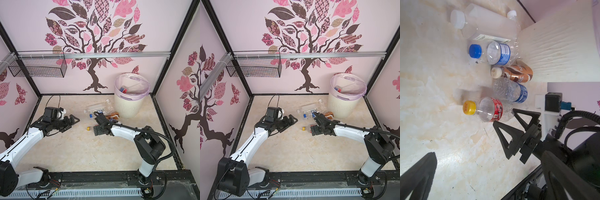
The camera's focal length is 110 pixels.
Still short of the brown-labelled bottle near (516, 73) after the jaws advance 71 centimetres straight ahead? No.
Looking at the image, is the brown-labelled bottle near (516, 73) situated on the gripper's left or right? Right.
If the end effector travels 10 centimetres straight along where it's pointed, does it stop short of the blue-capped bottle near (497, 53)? Yes.
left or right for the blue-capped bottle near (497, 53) Right.
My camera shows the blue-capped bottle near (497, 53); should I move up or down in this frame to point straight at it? Up.
